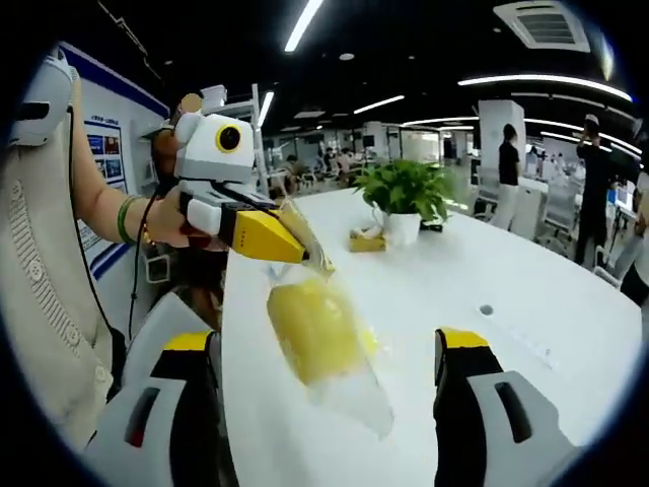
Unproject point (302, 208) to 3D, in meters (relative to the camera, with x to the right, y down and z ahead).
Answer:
(-0.165, -0.219, 1.479)

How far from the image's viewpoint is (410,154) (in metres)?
5.412

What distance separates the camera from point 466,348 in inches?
2.68

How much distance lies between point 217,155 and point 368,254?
656mm

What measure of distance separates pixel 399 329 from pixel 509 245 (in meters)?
0.677

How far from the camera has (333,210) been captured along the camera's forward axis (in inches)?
53.09

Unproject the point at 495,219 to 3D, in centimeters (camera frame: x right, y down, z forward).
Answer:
(240.0, -28.7, 233.6)

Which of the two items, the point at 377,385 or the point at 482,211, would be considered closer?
the point at 377,385

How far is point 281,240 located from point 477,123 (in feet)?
20.663

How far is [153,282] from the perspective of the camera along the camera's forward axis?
155.3cm

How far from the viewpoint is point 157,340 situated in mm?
267

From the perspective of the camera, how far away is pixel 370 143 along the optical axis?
559.0cm

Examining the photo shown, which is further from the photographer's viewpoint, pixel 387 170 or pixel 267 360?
pixel 387 170

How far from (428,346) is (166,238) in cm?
47.9

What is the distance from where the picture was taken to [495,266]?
55.3 cm

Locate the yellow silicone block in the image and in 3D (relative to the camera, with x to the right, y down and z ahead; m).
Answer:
[312,330], at (-0.008, 0.052, 0.114)

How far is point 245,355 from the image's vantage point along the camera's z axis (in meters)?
0.388

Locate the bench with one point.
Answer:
(527,274)

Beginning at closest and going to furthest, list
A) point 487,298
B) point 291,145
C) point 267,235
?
point 267,235 → point 487,298 → point 291,145
